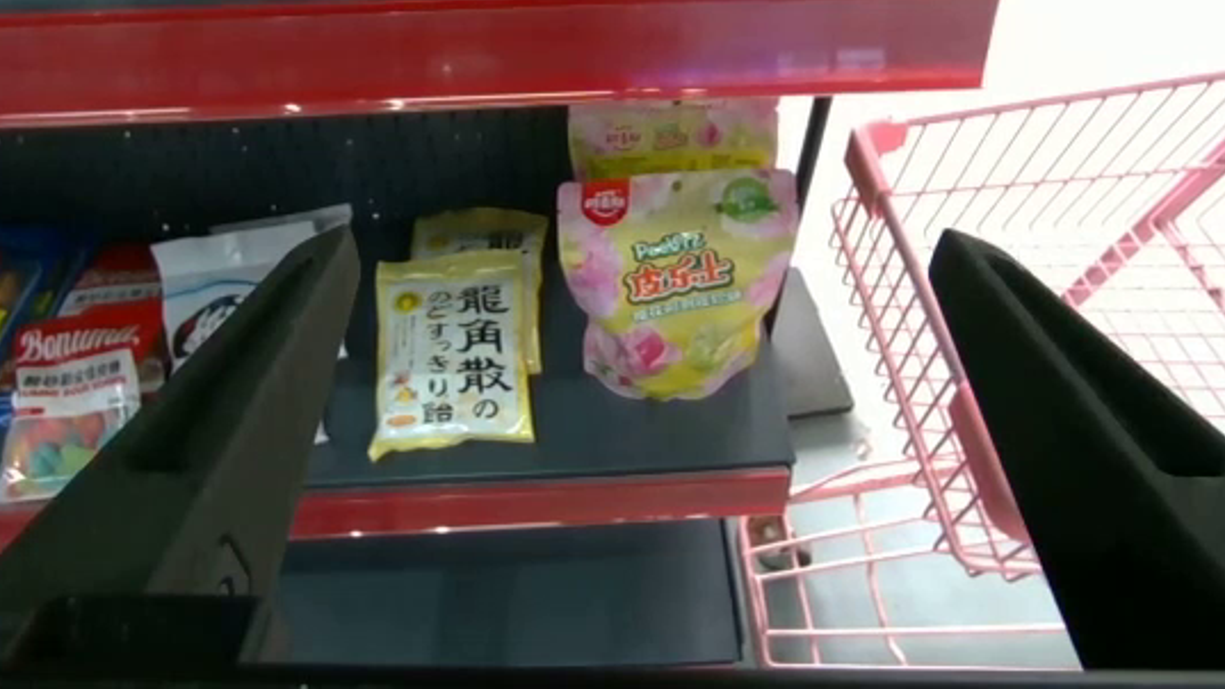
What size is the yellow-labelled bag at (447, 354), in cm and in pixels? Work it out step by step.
True size: about 12.1 cm
Edges: (379, 358), (520, 351)
Size in pixels = sqrt((520 - 379)^2 + (358 - 351)^2) = 141 px
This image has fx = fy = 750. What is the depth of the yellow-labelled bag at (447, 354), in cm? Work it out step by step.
Depth = focal length * true size / size in pixels = 750 * 12.1 / 141 = 64.4 cm
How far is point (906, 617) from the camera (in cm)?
103.0
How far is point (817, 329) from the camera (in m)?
1.296
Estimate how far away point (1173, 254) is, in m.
0.703
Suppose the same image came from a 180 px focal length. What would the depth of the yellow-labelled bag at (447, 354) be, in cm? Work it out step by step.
Depth = focal length * true size / size in pixels = 180 * 12.1 / 141 = 15.4 cm
